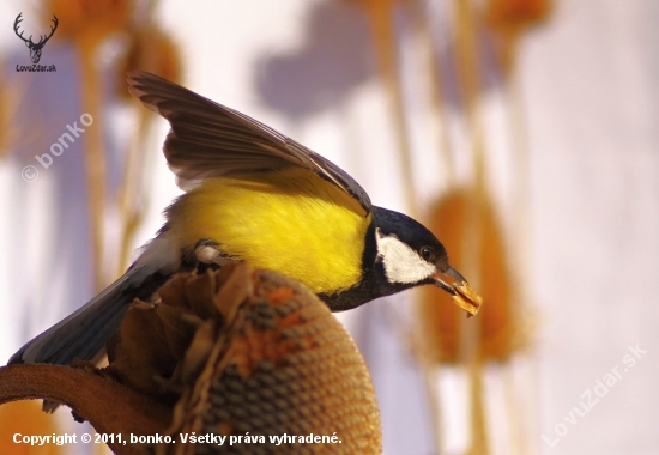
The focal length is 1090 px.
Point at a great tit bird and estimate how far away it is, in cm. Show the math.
Position in the image: (254, 223)
Opposite edges: (10, 359), (423, 226)
Apparent span = sqrt((423 - 10)**2 + (359 - 226)**2) = 434 px
True span ~ 11.5 cm
Distance from the camera = focal length * true span / apparent span = 1090 * 11.5 / 434 = 28.9 cm
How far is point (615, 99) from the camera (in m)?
0.53
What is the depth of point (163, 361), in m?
0.20
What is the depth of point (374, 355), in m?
0.47
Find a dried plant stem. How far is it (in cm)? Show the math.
Position in the image: (94, 158)
Opposite edges: (84, 41), (98, 290)
Apparent span = sqrt((98 - 84)**2 + (290 - 41)**2) = 249 px
True span ~ 9.5 cm
Distance from the camera = focal length * true span / apparent span = 1090 * 9.5 / 249 = 41.6 cm
